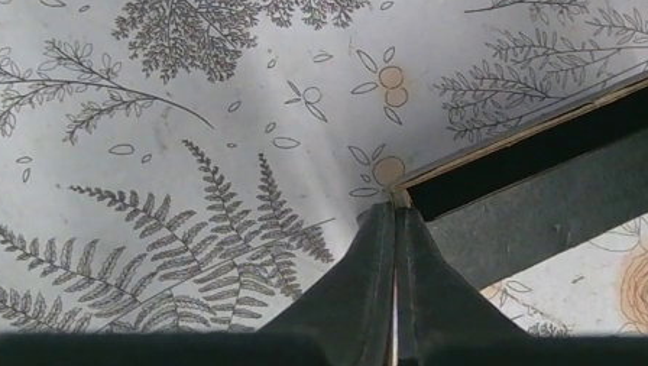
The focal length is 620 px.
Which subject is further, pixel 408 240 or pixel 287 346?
pixel 408 240

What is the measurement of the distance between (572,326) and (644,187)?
103 mm

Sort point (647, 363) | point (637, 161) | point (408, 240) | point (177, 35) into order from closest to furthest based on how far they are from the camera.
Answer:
point (647, 363), point (408, 240), point (637, 161), point (177, 35)

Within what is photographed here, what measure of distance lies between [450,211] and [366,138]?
8.6 centimetres

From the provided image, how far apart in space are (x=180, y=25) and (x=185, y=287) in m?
0.10

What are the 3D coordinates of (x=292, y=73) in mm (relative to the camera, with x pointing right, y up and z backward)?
(-11, 42, -241)

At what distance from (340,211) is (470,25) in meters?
0.09

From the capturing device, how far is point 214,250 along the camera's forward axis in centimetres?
24.3

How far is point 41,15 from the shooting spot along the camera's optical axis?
0.24m

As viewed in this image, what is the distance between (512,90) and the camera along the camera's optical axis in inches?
9.59

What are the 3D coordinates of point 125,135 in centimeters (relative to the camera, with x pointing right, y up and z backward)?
(-7.2, 1.8, -24.0)

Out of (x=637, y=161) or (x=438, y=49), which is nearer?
(x=637, y=161)

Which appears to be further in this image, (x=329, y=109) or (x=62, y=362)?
(x=329, y=109)

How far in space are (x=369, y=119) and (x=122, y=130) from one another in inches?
3.61

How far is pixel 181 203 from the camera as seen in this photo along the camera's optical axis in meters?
0.24

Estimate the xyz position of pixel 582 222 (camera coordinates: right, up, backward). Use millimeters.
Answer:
(72, -11, -165)

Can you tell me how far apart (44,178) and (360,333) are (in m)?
0.19

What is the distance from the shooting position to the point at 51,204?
0.24m

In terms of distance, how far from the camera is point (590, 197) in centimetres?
16.4

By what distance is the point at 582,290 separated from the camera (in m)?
0.25

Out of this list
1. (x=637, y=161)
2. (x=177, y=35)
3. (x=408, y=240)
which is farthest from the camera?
(x=177, y=35)

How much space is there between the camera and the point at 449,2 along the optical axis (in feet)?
0.79

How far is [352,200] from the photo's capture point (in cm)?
24.4
